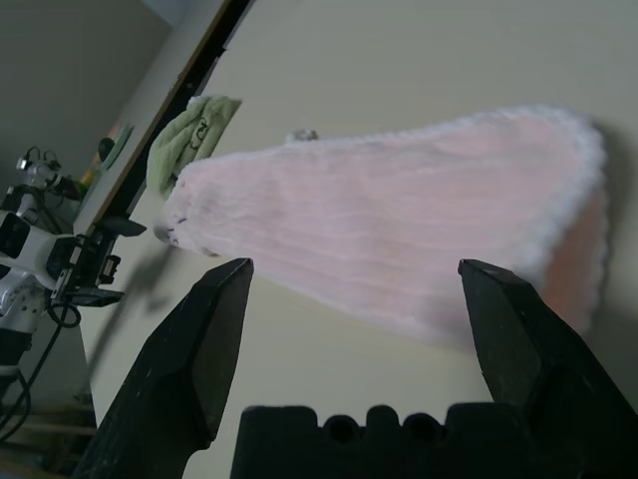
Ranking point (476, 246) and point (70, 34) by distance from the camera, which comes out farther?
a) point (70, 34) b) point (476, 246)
a
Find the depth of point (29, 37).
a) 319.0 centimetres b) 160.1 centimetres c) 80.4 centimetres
b
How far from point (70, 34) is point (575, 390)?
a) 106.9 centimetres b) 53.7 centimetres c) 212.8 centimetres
c
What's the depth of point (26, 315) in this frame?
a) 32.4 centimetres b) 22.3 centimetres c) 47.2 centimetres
c
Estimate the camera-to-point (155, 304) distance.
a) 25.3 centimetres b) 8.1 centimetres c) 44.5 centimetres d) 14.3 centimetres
c
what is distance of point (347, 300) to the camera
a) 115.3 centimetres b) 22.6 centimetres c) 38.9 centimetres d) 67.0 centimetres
b
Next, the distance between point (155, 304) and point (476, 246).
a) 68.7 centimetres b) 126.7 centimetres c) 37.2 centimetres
c
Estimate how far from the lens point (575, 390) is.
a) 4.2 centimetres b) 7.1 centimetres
b
